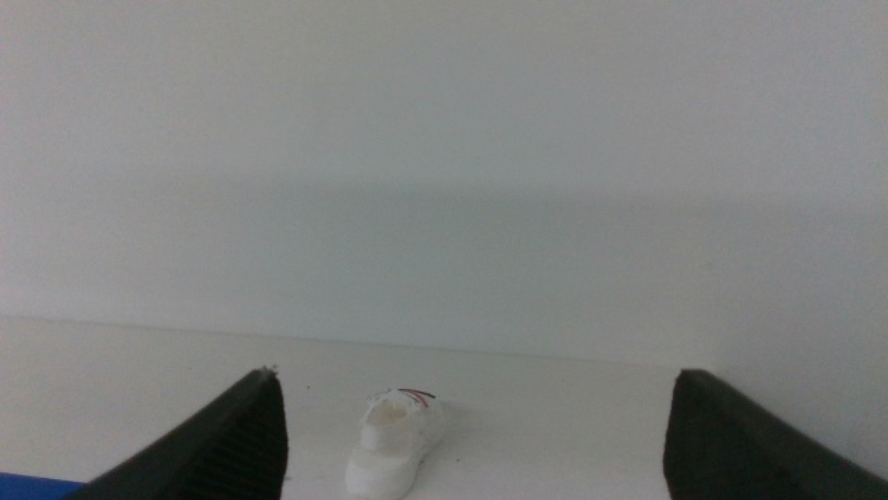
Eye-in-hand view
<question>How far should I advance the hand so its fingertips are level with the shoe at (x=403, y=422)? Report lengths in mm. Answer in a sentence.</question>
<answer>Measured along the approach axis, the fingertips are short of the shoe at (x=403, y=422) by 295 mm.</answer>
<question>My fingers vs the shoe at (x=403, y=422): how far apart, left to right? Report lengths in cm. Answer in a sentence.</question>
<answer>The lateral offset of the shoe at (x=403, y=422) from the gripper fingertips is 3.6 cm to the left.</answer>
